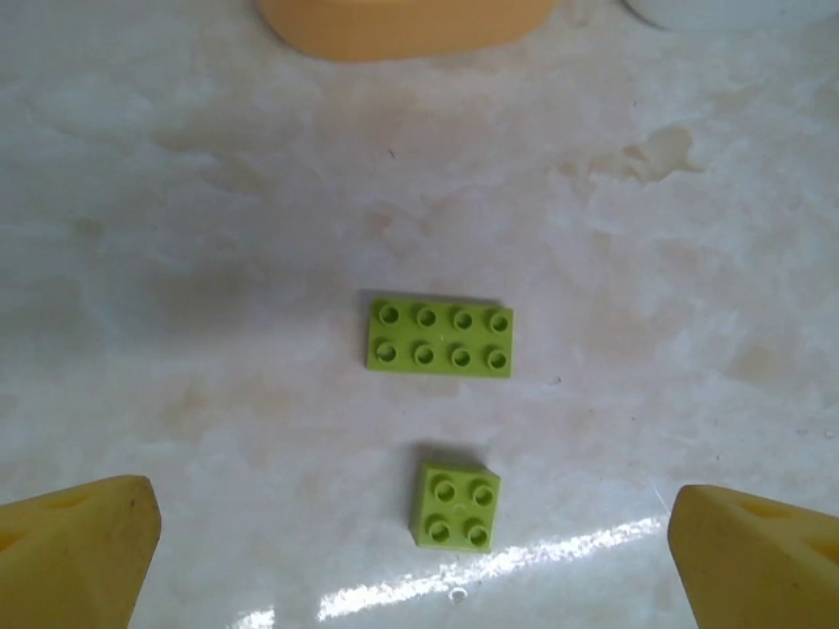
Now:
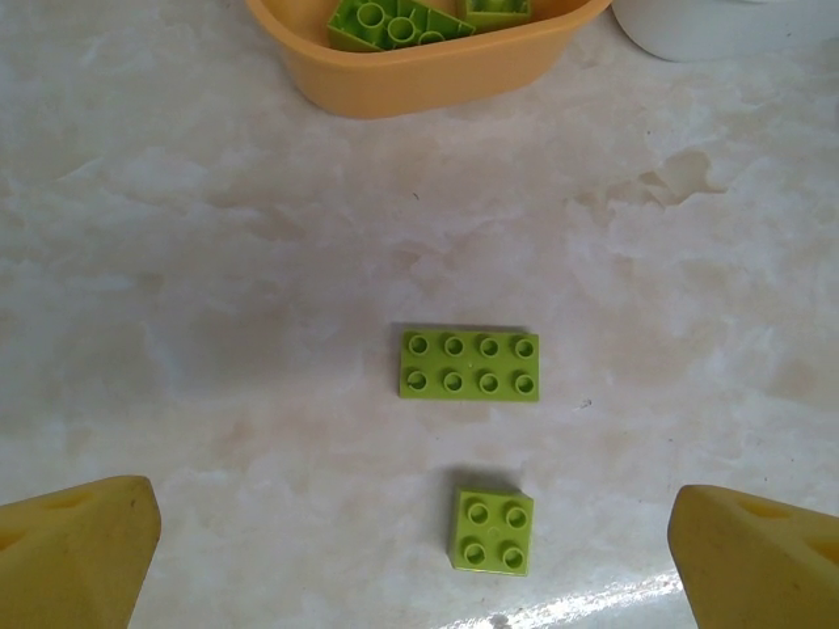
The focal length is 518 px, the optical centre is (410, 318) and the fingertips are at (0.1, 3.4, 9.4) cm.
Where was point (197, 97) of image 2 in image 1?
[145, 18]
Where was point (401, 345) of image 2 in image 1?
[371, 314]
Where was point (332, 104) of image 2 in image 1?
[303, 41]
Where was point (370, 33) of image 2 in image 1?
out of view
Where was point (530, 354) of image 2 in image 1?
[504, 329]
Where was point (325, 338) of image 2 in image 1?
[288, 303]
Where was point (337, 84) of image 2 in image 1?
[313, 18]
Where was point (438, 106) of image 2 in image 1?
[420, 55]
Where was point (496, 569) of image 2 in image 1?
[459, 547]
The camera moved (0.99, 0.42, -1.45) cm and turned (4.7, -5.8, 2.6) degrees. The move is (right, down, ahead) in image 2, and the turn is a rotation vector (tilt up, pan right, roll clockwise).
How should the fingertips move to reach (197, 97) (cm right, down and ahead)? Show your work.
In image 1: (145, 18)
Lens distortion: small
Without the rotation = (145, 18) rotated by (-4.7, 5.8, -2.6) degrees = (206, 94)
Parallax in x = 206 - 197 = 9 px, too small to triangulate
Estimated depth ≈ 25.7 cm
Right of the camera ≈ -10.7 cm
Down from the camera ≈ -11.1 cm
From the fingertips = (right, down, depth) - fingertips = (-10.7, -11.1, 25.7) - (0.1, 3.4, 9.4) = (-10.8, -14.5, 16.3) cm
Between the fingers? no
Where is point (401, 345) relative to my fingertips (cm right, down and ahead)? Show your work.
In image 1: (371, 314)
Lens distortion: small
Without the rotation = (371, 314) rotated by (-4.7, 5.8, -2.6) degrees = (424, 357)
Parallax in x = 424 - 401 = 23 px
Pixels from centre = 424 - 410 = 14 px
Depth = (focal length * move right - pixels from centre * move ahead) / parallax = (518 * 0.99 - 14 * (-1.45)) / 23 = (512.82 - (-20.3)) / 23 = 533.12 / 23 = 23.2 cm
Right of the camera = (x - centre x) * depth / focal length = (401 - 410) * 23.2 / 518 = -0.4 cm
Down from the camera = (y - centre y) * depth / focal length = (345 - 318) * 23.2 / 518 = 1.2 cm
From the fingertips = (right, down, depth) - fingertips = (-0.4, 1.2, 23.2) - (0.1, 3.4, 9.4) = (-0.5, -2.2, 13.8) cm
Between the fingers? no
